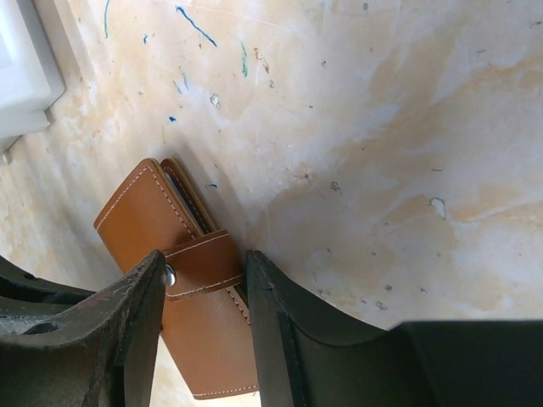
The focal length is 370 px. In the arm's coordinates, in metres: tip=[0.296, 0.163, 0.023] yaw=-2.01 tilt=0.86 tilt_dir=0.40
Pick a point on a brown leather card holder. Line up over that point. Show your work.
Brown leather card holder: pixel (153, 216)
Going straight down, the gripper lands at: (207, 256)
Gap right in the image: about -0.030 m
Gap up in the image: about 0.010 m
Image right, in the arm's axes = (cos(yaw), sin(yaw)) = (cos(-2.01), sin(-2.01)) = (-0.425, -0.905)
Image up, in the arm's axes = (-sin(yaw), cos(yaw)) = (0.905, -0.425)
Move = gap right * image right + gap up * image up = -0.030 * (-0.425, -0.905) + 0.010 * (0.905, -0.425) = (0.022, 0.023) m
Goal = tip + move = (0.296, 0.163) + (0.022, 0.023) = (0.318, 0.186) m
Distance to move = sqrt(0.022^2 + 0.023^2) = 0.032 m
Lined up before moving (within 0.02 m)? 0.032 >= 0.02, so no
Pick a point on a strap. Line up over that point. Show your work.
Strap: pixel (203, 260)
Going straight down, the gripper lands at: (207, 256)
Gap right in the image: about -0.001 m
Gap up in the image: about -0.002 m
Image right, in the arm's axes = (cos(yaw), sin(yaw)) = (cos(-2.01), sin(-2.01)) = (-0.425, -0.905)
Image up, in the arm's axes = (-sin(yaw), cos(yaw)) = (0.905, -0.425)
Move = gap right * image right + gap up * image up = -0.001 * (-0.425, -0.905) + (-0.002) * (0.905, -0.425) = (-0.001, 0.002) m
Goal = tip + move = (0.296, 0.163) + (-0.001, 0.002) = (0.295, 0.165) m
Distance to move = sqrt((-0.001)^2 + 0.002^2) = 0.002 m
Lined up before moving (within 0.02 m)? 0.002 < 0.02, so yes
